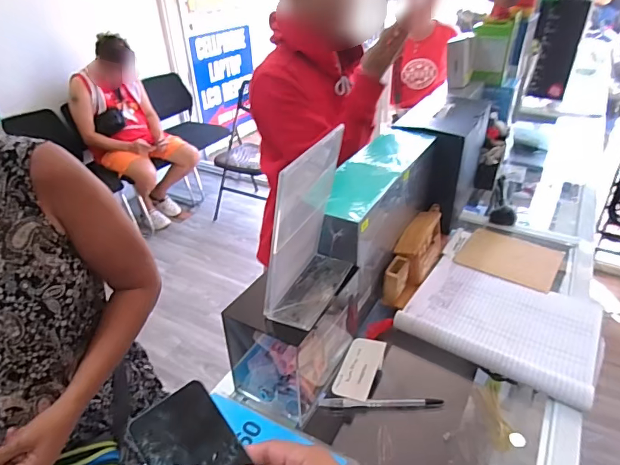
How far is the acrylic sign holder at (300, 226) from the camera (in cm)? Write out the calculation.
Edge pixels: (334, 129), (309, 330)
Physical size: about 21.7 cm
Size in pixels = sqrt((334 - 309)^2 + (330 - 129)^2) = 203 px
Focal length: about 430 px
Depth = focal length * physical size / size in pixels = 430 * 21.7 / 203 = 46.0 cm
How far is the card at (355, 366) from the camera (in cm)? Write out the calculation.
Edge pixels: (372, 339), (347, 398)
Physical size: about 8.3 cm
Size in pixels = sqrt((372 - 347)^2 + (398 - 339)^2) = 64 px
Depth = focal length * physical size / size in pixels = 430 * 8.3 / 64 = 55.8 cm
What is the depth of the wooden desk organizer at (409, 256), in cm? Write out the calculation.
Edge pixels: (441, 212), (382, 300)
Physical size: about 17.8 cm
Size in pixels = sqrt((441 - 382)^2 + (300 - 212)^2) = 106 px
Depth = focal length * physical size / size in pixels = 430 * 17.8 / 106 = 72.2 cm
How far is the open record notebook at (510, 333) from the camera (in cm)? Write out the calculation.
Edge pixels: (395, 314), (593, 403)
Physical size: about 32.1 cm
Size in pixels = sqrt((593 - 395)^2 + (403 - 314)^2) = 217 px
Depth = focal length * physical size / size in pixels = 430 * 32.1 / 217 = 63.6 cm
